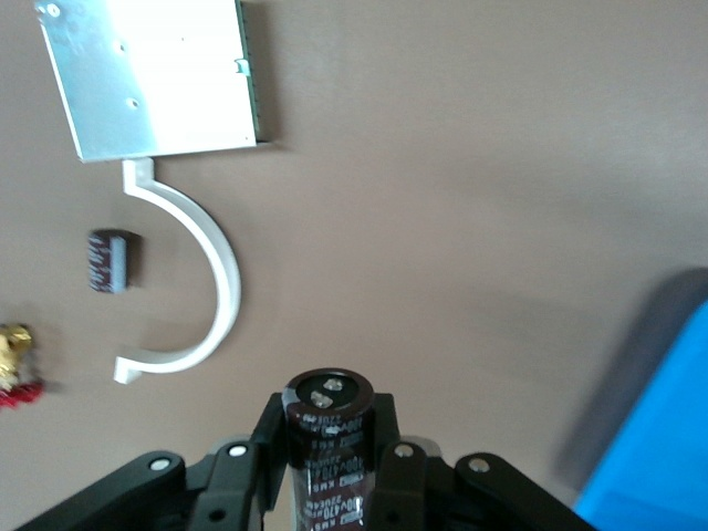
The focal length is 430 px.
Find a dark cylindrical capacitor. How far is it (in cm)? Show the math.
Location: (108, 243)
Edge pixels: (110, 229), (110, 292)
Span in the image = 292 − 229 = 63 px
Physical span ≈ 5.0 cm
Distance from the camera = focal length × physical span ÷ span in the image = 430 × 5.0 ÷ 63 = 34.1 cm
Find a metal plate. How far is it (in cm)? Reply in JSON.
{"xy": [153, 72], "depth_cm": 26.9}
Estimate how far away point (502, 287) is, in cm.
32.8
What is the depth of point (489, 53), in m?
0.28
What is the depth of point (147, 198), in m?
0.31
